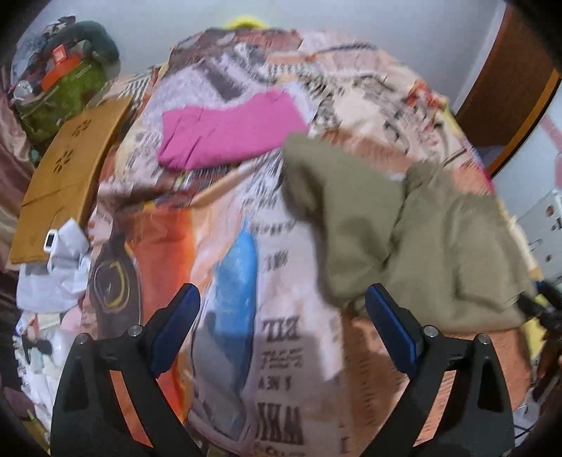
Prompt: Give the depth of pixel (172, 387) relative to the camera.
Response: 13.2 centimetres, roughly.

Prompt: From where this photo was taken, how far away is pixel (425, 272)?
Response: Depth: 13.2 centimetres.

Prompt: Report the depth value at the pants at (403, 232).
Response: Looks like 15.3 centimetres.

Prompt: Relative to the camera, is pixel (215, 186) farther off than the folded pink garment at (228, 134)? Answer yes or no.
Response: no

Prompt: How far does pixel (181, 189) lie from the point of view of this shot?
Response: Roughly 26.1 centimetres from the viewpoint.

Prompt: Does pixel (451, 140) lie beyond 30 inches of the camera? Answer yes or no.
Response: no

